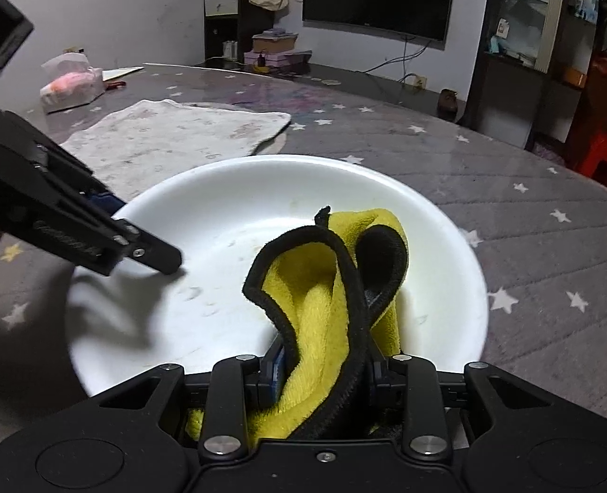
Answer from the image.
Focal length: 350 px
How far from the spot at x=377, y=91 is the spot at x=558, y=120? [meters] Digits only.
1.12
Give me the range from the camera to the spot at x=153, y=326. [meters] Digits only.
0.18
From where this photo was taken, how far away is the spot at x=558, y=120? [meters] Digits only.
1.57
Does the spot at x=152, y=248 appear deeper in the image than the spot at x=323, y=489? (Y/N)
Y
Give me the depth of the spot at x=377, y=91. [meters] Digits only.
1.87
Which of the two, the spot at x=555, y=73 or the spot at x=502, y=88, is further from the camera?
spot at x=502, y=88
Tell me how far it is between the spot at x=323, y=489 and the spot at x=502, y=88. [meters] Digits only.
2.21
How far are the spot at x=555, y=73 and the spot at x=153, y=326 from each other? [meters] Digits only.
2.03
